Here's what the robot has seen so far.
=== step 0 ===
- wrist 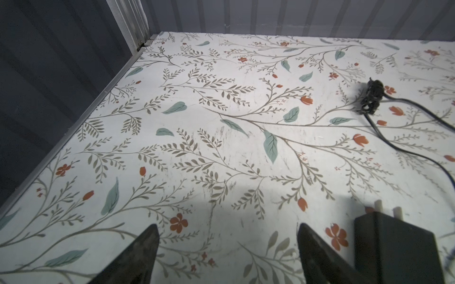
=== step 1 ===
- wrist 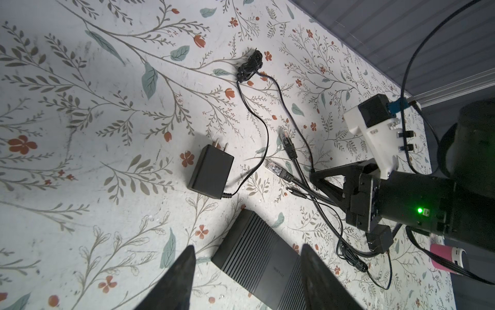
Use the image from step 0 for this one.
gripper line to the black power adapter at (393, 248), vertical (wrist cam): 1.3 centimetres down
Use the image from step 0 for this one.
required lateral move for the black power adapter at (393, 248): right
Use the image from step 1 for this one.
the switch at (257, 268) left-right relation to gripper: right
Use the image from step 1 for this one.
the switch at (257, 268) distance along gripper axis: 6.1 centimetres
